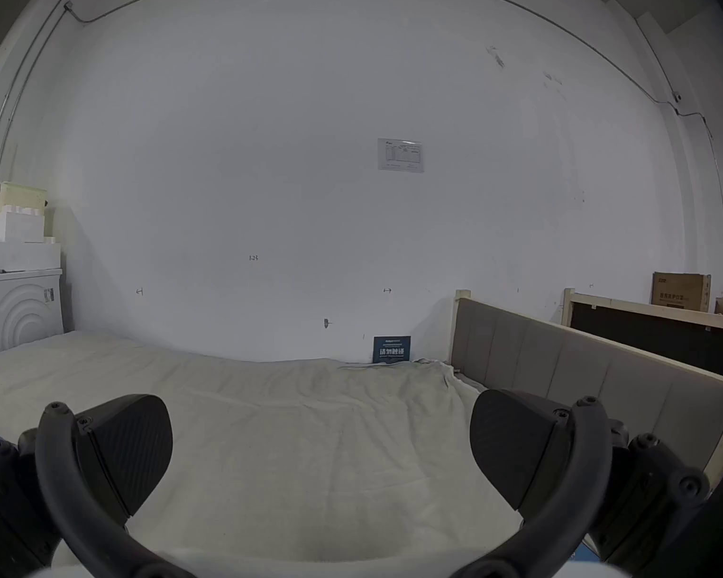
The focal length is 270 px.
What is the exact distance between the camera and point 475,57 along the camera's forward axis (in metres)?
1.159

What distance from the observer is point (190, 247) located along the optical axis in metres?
1.086

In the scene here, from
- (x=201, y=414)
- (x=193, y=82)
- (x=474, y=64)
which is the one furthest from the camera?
(x=474, y=64)

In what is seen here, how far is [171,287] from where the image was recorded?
3.579 ft

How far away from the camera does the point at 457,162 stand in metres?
1.211

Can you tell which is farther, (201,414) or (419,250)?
(419,250)

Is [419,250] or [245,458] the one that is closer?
[245,458]

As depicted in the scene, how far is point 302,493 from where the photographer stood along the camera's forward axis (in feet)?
1.435

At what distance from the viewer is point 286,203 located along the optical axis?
1.127 meters

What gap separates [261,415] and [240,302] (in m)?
0.610

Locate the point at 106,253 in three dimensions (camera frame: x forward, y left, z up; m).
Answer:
(1.012, 1.383, 0.159)

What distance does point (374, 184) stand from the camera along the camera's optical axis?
1.171m

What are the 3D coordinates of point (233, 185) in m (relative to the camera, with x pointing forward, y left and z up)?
(1.083, 0.584, 0.475)

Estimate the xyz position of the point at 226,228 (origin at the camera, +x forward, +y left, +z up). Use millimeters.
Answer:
(1102, 615, 270)

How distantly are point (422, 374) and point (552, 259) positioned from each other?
3.480ft

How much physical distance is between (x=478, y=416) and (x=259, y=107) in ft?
4.724

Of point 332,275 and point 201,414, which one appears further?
point 332,275

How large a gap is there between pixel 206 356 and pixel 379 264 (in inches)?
35.49

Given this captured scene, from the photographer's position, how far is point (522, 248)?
131.1cm

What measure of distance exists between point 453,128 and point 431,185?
0.364m

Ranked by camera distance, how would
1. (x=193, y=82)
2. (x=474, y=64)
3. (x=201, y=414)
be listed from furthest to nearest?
(x=474, y=64) > (x=193, y=82) > (x=201, y=414)

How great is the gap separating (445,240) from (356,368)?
0.712 meters

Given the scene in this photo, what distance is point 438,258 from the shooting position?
124.9 cm
